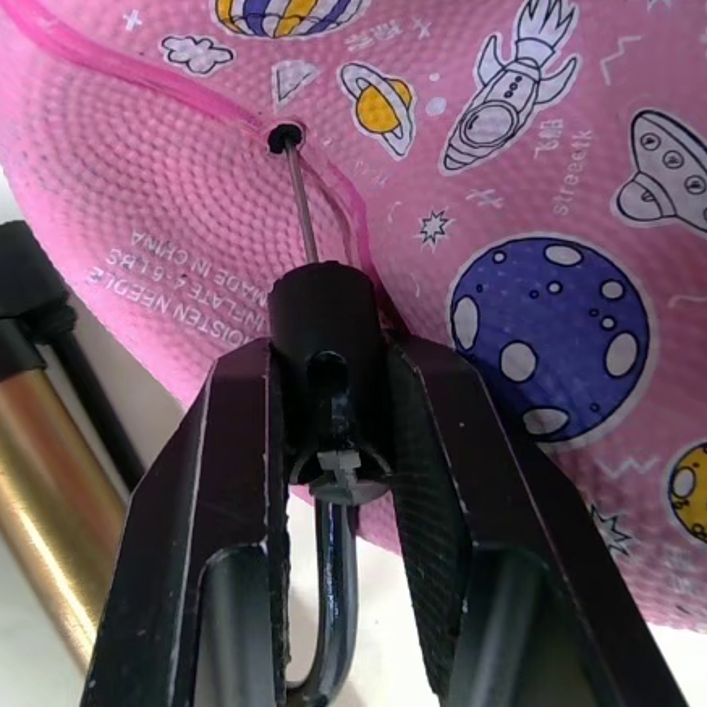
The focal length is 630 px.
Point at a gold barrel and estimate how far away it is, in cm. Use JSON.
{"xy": [41, 481], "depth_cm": 16.8}
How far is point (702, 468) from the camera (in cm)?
7.0
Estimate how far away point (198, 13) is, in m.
0.09
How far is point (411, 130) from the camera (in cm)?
9.6
